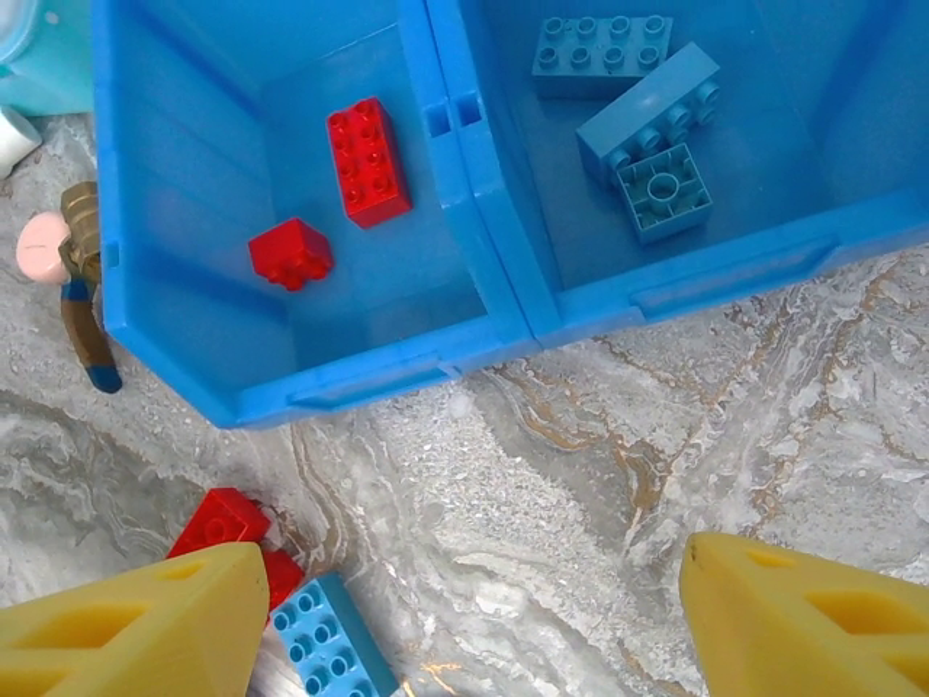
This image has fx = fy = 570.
In image terms, is the smooth bright blue bin at (365, 371) left of the end effector? Return a boolean.
True
Range to the smooth bright blue bin at (365, 371)? (in mm) Just the number.
243
